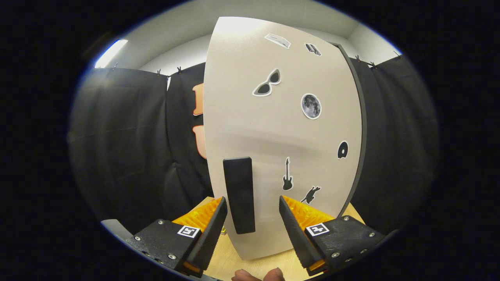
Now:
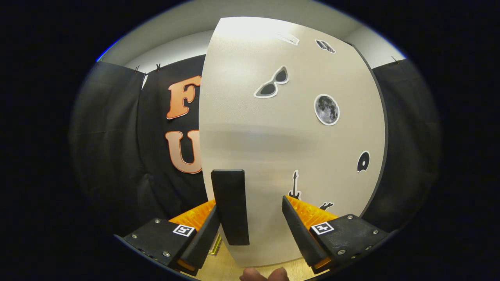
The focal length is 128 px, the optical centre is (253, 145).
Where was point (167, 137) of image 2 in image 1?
[194, 130]
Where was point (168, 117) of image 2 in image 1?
[194, 113]
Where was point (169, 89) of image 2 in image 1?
[193, 90]
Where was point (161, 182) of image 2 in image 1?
[187, 170]
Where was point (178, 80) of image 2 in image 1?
[200, 81]
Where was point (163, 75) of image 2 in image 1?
[185, 77]
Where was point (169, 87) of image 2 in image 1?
[193, 88]
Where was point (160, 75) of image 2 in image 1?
[183, 77]
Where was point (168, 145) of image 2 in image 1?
[195, 137]
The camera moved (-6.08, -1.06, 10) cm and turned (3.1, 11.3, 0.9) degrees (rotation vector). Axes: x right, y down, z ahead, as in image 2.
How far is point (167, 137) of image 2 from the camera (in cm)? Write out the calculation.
In image 1: (194, 130)
Lens distortion: too large to triangulate
Depth ≈ 61.9 cm
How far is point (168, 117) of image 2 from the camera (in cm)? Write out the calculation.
In image 1: (194, 113)
Lens distortion: too large to triangulate
Depth ≈ 62.5 cm
